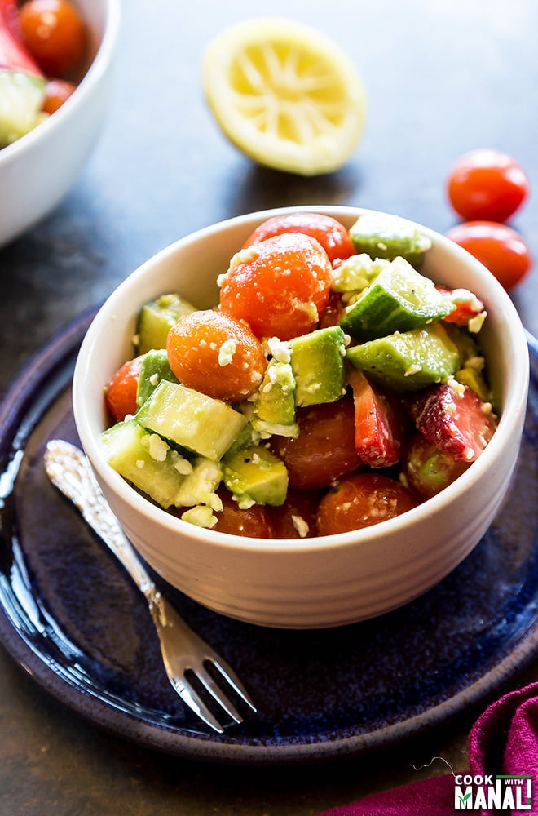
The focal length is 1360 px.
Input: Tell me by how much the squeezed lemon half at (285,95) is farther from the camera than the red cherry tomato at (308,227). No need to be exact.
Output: ~14 centimeters
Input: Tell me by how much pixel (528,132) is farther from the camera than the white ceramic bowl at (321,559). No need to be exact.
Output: ~22 centimeters
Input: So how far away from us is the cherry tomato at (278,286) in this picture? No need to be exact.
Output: ~35 centimeters
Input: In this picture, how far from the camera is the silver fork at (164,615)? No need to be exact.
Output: ~37 centimeters
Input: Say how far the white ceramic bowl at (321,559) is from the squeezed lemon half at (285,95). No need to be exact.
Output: ~25 centimeters
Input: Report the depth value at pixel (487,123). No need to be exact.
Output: ~55 centimeters
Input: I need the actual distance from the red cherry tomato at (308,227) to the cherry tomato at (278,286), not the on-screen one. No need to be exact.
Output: ~3 centimeters
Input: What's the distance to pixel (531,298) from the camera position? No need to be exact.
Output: ~47 centimeters
